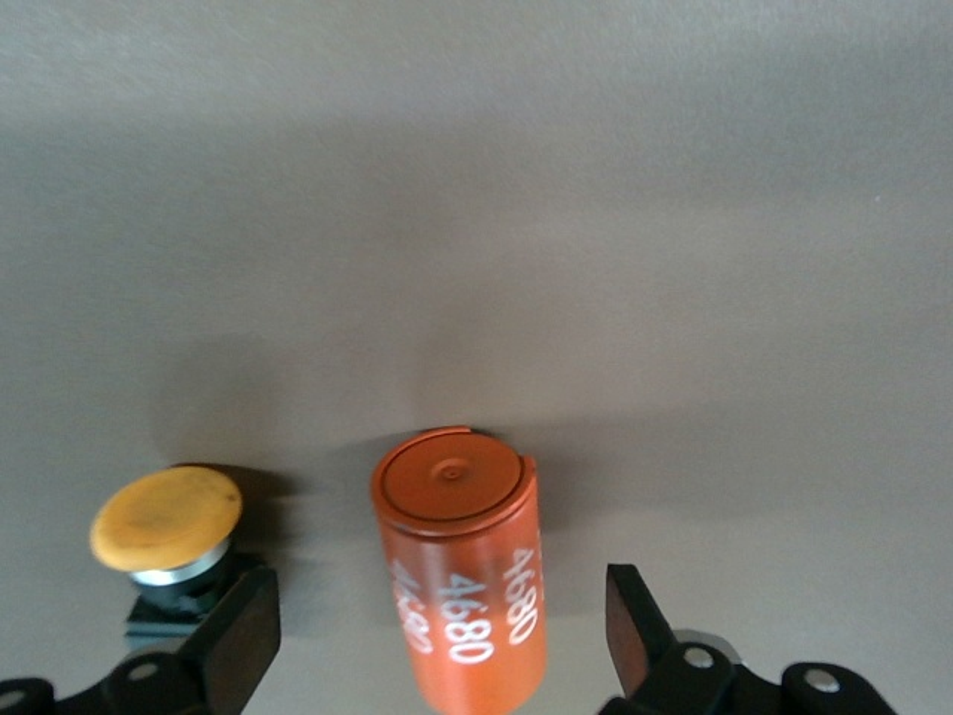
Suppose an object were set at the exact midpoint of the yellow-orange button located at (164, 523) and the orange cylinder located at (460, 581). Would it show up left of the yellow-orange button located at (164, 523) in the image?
no
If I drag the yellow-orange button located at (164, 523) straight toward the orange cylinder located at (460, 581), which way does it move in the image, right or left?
right
